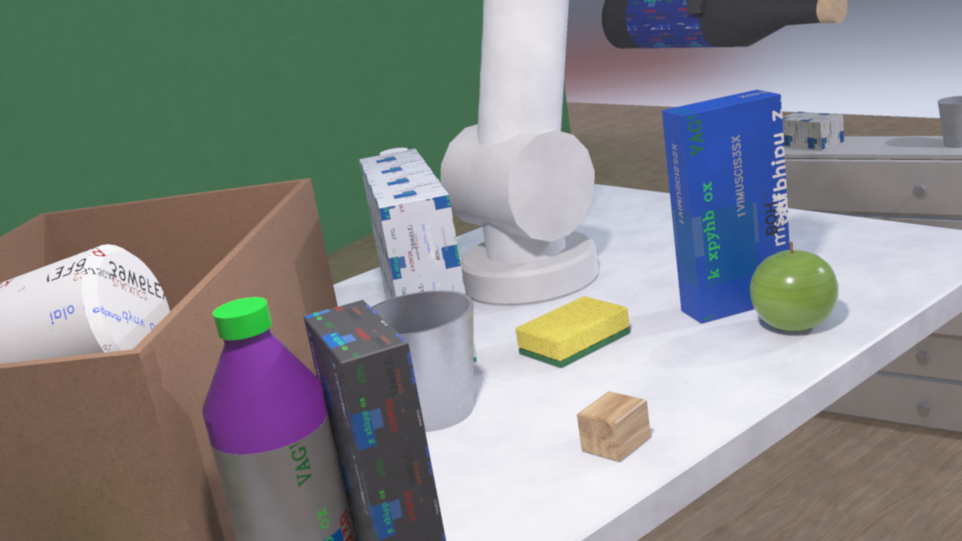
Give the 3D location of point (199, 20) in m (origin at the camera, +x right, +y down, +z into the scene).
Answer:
(-1.052, -0.934, 3.800)

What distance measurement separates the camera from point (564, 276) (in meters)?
1.000

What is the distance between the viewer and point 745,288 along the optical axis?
0.898 meters

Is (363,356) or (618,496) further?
(618,496)

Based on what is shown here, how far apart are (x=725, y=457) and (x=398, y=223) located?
322mm

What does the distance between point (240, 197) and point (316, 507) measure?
0.411m

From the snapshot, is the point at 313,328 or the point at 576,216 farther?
the point at 576,216

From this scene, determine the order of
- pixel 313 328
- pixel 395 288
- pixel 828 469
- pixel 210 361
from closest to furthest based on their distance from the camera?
pixel 313 328 < pixel 210 361 < pixel 395 288 < pixel 828 469

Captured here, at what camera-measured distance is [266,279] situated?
0.765 meters

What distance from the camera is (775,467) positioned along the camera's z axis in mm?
2295

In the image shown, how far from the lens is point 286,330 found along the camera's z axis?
0.798m

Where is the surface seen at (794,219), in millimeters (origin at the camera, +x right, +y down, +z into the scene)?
(347, -56, 1125)

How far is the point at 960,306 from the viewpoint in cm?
90.0

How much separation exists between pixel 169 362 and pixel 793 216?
30.30 inches

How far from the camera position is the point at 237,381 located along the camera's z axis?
1.820 feet

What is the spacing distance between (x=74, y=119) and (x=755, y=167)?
3.045 meters

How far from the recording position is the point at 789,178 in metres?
2.322
